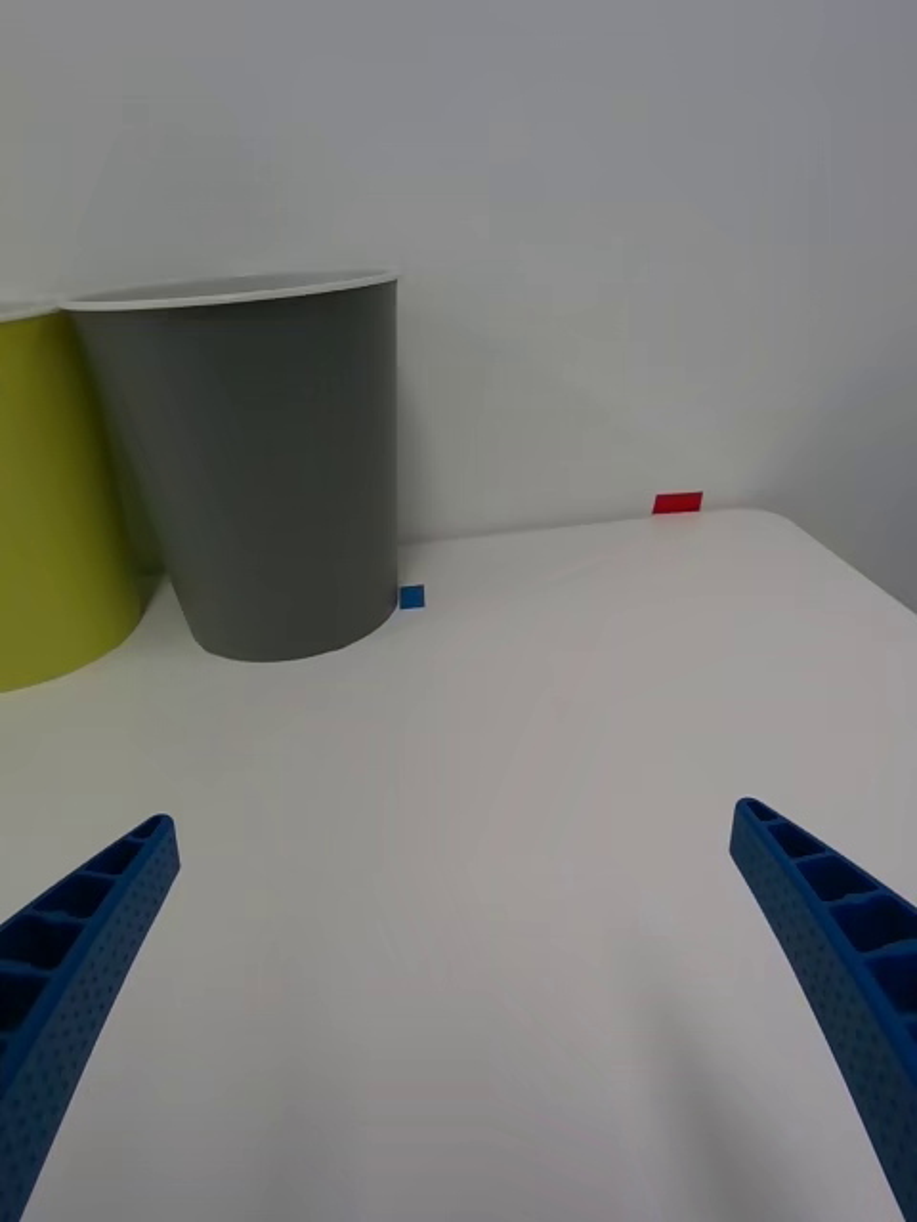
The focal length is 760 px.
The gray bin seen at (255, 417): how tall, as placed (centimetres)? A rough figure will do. 23
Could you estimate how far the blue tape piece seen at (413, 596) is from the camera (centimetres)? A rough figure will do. 57
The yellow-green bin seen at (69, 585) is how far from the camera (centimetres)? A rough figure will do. 50
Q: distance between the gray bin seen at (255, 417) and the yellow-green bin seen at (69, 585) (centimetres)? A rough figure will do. 19
